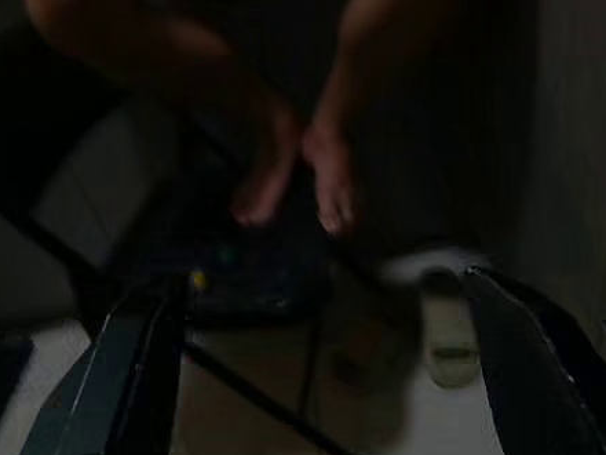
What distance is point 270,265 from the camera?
778 millimetres

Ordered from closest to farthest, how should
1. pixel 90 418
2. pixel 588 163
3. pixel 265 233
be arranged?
pixel 90 418 < pixel 588 163 < pixel 265 233

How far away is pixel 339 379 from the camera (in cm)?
101.8

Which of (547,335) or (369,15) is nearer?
(547,335)

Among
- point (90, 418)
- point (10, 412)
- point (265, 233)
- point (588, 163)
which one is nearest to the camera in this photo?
point (90, 418)

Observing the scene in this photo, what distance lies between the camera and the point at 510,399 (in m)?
0.092

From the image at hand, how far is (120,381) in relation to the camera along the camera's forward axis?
0.249 feet

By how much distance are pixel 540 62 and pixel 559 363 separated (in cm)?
62.1

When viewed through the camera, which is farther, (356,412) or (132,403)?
(356,412)

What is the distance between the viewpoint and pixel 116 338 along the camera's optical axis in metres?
0.084

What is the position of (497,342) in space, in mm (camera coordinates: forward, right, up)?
(99, 33, -19)

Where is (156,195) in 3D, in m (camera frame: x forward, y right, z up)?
(0.970, -0.256, 0.059)

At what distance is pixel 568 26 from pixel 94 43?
51.8 centimetres

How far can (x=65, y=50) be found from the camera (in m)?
0.660

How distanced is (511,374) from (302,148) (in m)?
0.824

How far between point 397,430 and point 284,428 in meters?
0.191

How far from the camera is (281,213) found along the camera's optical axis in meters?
0.853

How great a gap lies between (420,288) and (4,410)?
0.876 m

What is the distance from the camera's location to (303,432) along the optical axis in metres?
0.823

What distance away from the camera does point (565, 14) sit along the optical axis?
0.538 m

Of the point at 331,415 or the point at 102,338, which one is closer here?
the point at 102,338

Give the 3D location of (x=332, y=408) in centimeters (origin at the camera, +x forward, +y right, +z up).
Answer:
(98.4, 5.0, -30.8)

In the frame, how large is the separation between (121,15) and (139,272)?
1.200 feet
